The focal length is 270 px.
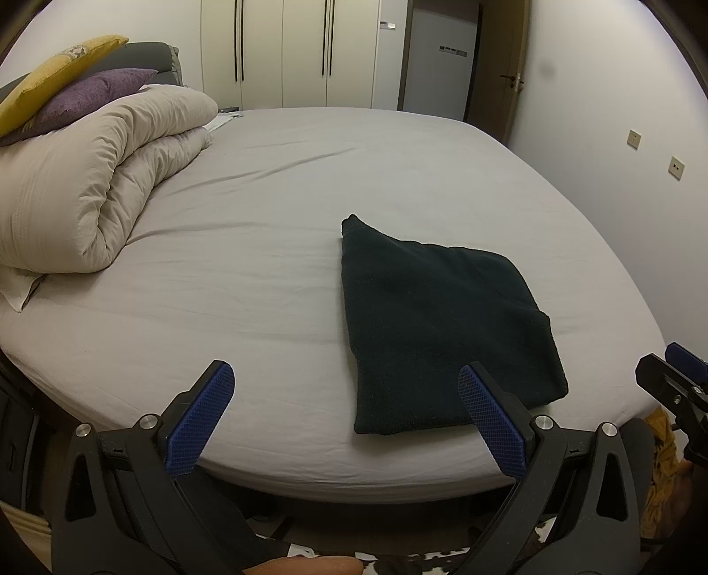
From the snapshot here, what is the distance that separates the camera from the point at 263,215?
0.481 meters

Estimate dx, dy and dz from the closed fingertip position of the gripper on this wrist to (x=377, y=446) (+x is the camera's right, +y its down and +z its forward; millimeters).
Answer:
(29, 107, 86)

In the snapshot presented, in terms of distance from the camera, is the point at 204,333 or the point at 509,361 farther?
the point at 204,333

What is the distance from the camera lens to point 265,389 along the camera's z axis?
25.4 centimetres

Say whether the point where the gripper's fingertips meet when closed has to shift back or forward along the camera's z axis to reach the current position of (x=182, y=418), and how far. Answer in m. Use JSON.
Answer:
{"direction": "back", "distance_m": 0.066}

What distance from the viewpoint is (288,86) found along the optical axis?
76.72 inches

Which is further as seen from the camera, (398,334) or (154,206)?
(154,206)

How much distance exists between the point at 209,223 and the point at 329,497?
0.476m

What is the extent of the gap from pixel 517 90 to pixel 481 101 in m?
0.786

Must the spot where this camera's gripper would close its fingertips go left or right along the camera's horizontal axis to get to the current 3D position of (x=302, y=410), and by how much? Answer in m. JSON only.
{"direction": "left", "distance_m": 0.041}

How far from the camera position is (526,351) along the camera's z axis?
24.2 centimetres

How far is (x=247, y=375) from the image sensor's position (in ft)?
0.862

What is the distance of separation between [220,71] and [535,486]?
2.943 meters

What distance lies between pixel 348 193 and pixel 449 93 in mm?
3600

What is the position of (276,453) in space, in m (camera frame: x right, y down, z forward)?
(-0.061, 0.148, 0.208)

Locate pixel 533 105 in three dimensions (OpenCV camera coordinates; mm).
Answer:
(1648, -1603, 1559)

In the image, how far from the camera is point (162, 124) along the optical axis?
50.0 centimetres

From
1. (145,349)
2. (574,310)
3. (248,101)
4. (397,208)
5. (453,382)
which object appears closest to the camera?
(453,382)

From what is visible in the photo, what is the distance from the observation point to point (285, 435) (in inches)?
8.67

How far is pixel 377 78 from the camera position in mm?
2168

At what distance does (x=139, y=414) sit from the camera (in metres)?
0.212

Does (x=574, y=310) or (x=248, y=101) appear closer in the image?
(x=574, y=310)

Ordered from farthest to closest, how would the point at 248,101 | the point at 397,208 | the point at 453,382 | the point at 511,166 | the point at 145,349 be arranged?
1. the point at 248,101
2. the point at 511,166
3. the point at 397,208
4. the point at 145,349
5. the point at 453,382

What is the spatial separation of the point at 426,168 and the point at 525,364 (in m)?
0.614

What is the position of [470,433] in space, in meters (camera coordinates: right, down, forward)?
(0.121, 0.141, 0.219)

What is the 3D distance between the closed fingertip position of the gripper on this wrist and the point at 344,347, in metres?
0.164

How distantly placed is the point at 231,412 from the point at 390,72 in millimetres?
3142
